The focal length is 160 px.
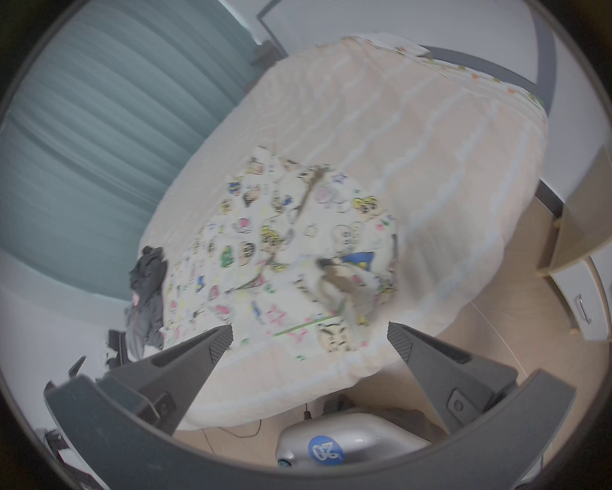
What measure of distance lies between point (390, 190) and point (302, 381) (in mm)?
286

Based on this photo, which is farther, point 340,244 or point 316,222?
point 316,222

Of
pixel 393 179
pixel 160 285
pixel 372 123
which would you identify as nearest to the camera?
pixel 393 179

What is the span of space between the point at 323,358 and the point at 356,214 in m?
0.192

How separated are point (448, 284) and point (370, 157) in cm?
21.2

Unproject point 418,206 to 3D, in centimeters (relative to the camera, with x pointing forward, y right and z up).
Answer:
(18.0, 14.2, 4.8)

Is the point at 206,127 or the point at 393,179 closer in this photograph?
the point at 393,179

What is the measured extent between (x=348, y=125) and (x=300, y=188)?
6.89 inches

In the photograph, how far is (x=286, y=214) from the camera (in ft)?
0.885

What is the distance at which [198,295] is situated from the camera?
34.5 centimetres

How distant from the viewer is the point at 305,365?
188 mm

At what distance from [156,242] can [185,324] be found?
28.99 inches

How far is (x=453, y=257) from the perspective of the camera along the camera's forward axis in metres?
0.149

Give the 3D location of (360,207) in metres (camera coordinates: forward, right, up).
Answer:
(0.218, 0.075, 0.051)

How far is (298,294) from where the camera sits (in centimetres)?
18.6

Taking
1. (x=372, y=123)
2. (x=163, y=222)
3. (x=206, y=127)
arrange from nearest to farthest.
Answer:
(x=372, y=123)
(x=163, y=222)
(x=206, y=127)

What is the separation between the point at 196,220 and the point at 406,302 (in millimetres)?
594

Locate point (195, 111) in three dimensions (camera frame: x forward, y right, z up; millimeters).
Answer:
(963, -909, 1103)

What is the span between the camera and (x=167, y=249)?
579 millimetres

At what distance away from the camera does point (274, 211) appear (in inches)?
11.43

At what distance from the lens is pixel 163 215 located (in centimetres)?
83.4

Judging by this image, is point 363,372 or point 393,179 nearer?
point 363,372

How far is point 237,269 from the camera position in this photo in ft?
0.980
